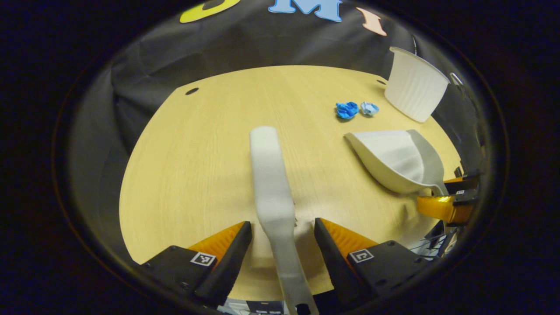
I'd like to know which is nearer the camera: the desktop at x=197, y=153 or the trash at x=355, y=109. Answer: the desktop
What depth does the camera see point x=300, y=116 at (m)? Answer: 0.276 m
Work out how far point x=187, y=148 is from the camera's viewpoint. Answer in m. Answer: 0.229 m
Work out how far the trash at x=355, y=109 is from the desktop at x=197, y=153. Answer in m. Answer: 0.342 m
